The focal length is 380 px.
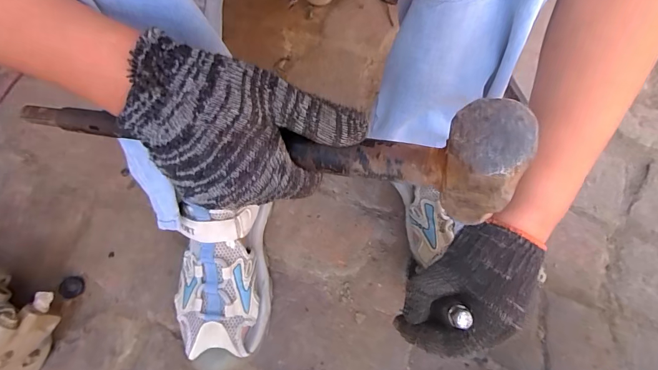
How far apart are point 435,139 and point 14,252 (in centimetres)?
52.4

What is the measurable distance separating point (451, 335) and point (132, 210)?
0.42 metres

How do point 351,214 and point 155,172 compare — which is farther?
point 351,214

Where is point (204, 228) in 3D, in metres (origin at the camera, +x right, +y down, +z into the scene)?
(-0.127, 0.044, 0.387)

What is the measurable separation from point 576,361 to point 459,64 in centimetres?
38.4

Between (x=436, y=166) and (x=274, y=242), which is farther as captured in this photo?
(x=274, y=242)

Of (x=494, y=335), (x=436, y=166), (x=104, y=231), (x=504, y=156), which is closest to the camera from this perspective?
(x=504, y=156)

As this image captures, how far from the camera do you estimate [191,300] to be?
40.4cm

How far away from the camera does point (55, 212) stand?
1.622 feet

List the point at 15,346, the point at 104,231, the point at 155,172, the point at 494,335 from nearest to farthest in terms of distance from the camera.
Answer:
the point at 494,335 → the point at 155,172 → the point at 15,346 → the point at 104,231

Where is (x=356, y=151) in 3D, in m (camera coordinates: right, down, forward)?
(0.016, -0.020, 0.222)

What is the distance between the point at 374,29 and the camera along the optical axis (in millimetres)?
612

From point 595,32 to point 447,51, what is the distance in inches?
3.87

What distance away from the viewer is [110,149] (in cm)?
52.4

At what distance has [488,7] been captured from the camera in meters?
0.27

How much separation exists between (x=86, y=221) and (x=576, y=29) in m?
0.56

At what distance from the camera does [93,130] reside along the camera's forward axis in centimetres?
28.5

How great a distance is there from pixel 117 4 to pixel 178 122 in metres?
0.09

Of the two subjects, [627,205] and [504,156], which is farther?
[627,205]

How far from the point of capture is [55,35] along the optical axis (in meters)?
0.20

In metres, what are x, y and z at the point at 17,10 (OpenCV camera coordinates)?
(-0.160, -0.089, 0.195)

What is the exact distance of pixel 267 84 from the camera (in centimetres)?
21.5

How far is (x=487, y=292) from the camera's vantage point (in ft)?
0.87
